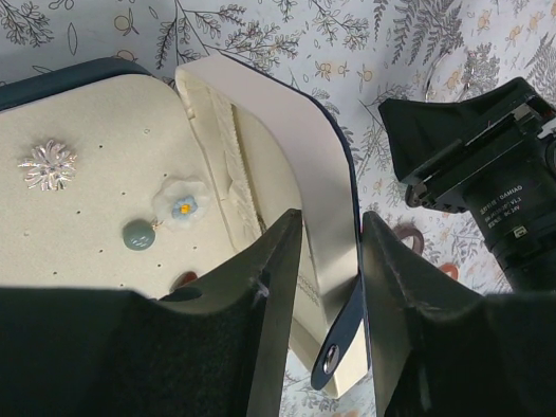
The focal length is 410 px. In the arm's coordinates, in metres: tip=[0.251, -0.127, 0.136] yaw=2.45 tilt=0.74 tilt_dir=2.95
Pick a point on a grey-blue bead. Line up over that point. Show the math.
Grey-blue bead: at (137, 232)
Where the gripper would land: (236, 147)
Error right in the picture ~ -0.050 m
Error up in the picture ~ -0.039 m
Picture right, in the arm's axes = (cos(yaw), sin(yaw)) = (cos(2.45), sin(2.45)) = (-0.770, 0.638)
Picture up, in the arm's axes = (-sin(yaw), cos(yaw)) = (-0.638, -0.770)
Move = error right * picture right + error up * picture up = -0.050 * (-0.770, 0.638) + (-0.039) * (-0.638, -0.770) = (0.063, -0.002) m
Target = tip + move = (0.251, -0.127) + (0.063, -0.002) = (0.314, -0.129) m
Distance to move = sqrt(0.063**2 + (-0.002)**2) = 0.063 m
Lined up before the move (within 0.02 m)? 0.063 >= 0.02, so no
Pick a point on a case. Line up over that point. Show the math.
Case: at (45, 236)
Where the gripper would land: (236, 147)
Error right in the picture ~ -0.085 m
Error up in the picture ~ -0.026 m
Picture right, in the arm's axes = (cos(yaw), sin(yaw)) = (cos(2.45), sin(2.45)) = (-0.770, 0.638)
Picture up, in the arm's axes = (-sin(yaw), cos(yaw)) = (-0.638, -0.770)
Move = error right * picture right + error up * picture up = -0.085 * (-0.770, 0.638) + (-0.026) * (-0.638, -0.770) = (0.082, -0.034) m
Target = tip + move = (0.251, -0.127) + (0.082, -0.034) = (0.333, -0.161) m
Distance to move = sqrt(0.082**2 + (-0.034)**2) = 0.089 m
Lined up before the move (within 0.02 m)? 0.089 >= 0.02, so no
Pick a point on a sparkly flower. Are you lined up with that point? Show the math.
Sparkly flower: at (51, 165)
Where the gripper would land: (236, 147)
Error right in the picture ~ -0.073 m
Error up in the picture ~ 0.006 m (measured in the arm's xy plane; from this camera angle, the point appears below the landing spot)
Picture right, in the arm's axes = (cos(yaw), sin(yaw)) = (cos(2.45), sin(2.45)) = (-0.770, 0.638)
Picture up, in the arm's axes = (-sin(yaw), cos(yaw)) = (-0.638, -0.770)
Move = error right * picture right + error up * picture up = -0.073 * (-0.770, 0.638) + 0.006 * (-0.638, -0.770) = (0.052, -0.051) m
Target = tip + move = (0.251, -0.127) + (0.052, -0.051) = (0.303, -0.178) m
Distance to move = sqrt(0.052**2 + (-0.051)**2) = 0.073 m
Lined up (within 0.02 m)? 0.073 >= 0.02, so no
